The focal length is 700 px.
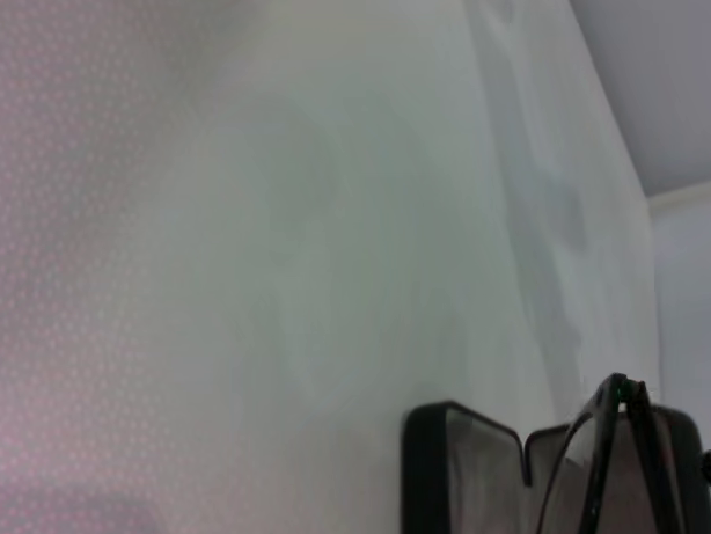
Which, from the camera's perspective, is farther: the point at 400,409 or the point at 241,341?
the point at 400,409

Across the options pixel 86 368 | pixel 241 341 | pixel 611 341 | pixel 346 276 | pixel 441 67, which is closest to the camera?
pixel 86 368

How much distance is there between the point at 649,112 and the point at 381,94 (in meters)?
0.409

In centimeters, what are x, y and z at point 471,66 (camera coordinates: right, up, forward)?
(5.3, 9.1, 31.8)

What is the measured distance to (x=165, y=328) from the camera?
135 millimetres

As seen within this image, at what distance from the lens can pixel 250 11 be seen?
17.8 cm

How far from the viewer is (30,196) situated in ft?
0.379

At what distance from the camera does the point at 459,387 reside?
0.801 feet

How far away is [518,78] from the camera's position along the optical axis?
37.9 cm

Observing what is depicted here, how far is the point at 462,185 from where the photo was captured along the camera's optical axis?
0.283 metres

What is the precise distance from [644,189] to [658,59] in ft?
0.380

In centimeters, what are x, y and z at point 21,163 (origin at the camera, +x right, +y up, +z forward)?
(-5.4, 1.7, 11.5)

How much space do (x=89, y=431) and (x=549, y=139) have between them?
347 mm

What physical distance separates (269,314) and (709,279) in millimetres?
470

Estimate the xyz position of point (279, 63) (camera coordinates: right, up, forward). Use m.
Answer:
(-0.020, 0.053, 0.185)

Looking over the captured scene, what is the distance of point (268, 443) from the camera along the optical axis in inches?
6.06

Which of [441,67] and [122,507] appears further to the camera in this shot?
[441,67]

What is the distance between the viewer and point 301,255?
17.7 cm

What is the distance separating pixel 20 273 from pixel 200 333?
0.039m

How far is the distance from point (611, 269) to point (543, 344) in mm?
163

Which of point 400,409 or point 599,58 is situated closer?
point 400,409

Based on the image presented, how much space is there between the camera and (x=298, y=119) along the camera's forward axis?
0.616ft

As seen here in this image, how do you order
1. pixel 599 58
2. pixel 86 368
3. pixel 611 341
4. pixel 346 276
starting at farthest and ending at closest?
pixel 599 58
pixel 611 341
pixel 346 276
pixel 86 368
